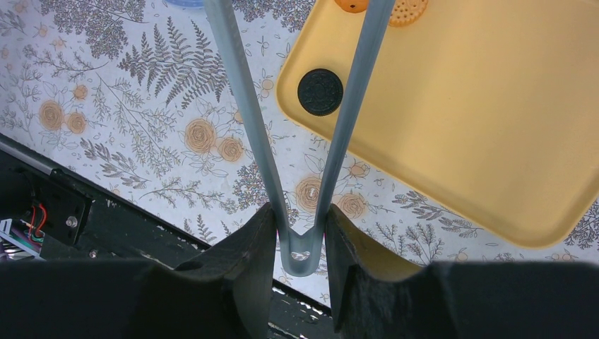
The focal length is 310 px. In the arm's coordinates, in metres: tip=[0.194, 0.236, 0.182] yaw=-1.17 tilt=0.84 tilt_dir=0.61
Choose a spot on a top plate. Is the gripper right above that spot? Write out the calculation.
Top plate: at (477, 126)
Spot straight below the gripper: (340, 180)
Offset right in the picture: about 0.130 m
Offset up in the picture: about 0.053 m
Picture right, in the arm's axes = (cos(yaw), sin(yaw)) = (cos(-1.17), sin(-1.17)) = (0.390, -0.921)
Picture up, in the arm's axes = (-sin(yaw), cos(yaw)) = (0.921, 0.390)
Move = offset right * picture right + offset up * picture up = 0.130 * (0.390, -0.921) + 0.053 * (0.921, 0.390) = (0.100, -0.099) m
Goal = tip + move = (0.194, 0.236) + (0.100, -0.099) = (0.294, 0.137) m
Distance to move = sqrt(0.100^2 + (-0.099)^2) = 0.141 m
Lined up (within 0.02 m)? 0.141 >= 0.02, so no
